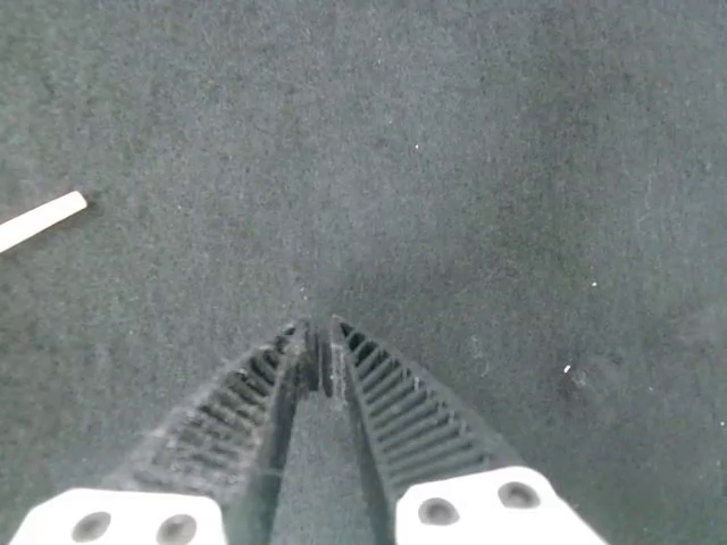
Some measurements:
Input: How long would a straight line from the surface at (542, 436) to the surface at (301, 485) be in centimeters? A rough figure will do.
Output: 7
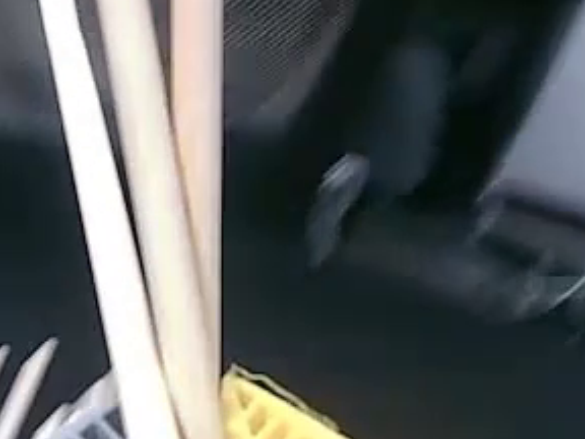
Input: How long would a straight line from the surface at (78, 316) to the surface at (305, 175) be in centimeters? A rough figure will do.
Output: 21
